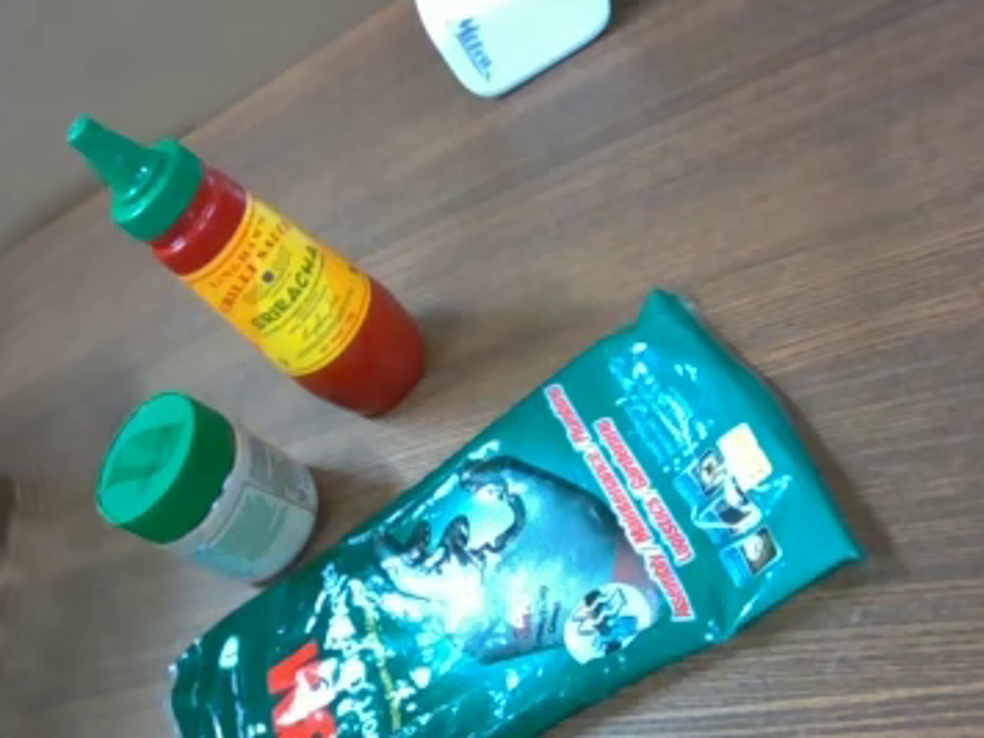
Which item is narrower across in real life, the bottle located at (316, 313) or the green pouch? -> the bottle
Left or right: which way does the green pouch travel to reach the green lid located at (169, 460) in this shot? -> left
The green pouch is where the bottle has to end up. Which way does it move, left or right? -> right
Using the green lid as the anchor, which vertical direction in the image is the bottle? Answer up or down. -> up
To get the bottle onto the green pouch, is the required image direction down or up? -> down
